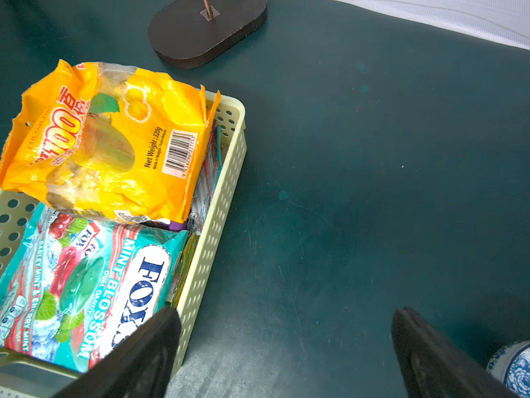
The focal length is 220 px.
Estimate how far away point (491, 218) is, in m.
0.321
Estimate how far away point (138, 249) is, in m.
0.219
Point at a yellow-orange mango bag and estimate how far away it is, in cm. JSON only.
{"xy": [106, 145], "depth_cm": 19.8}
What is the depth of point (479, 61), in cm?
41.0
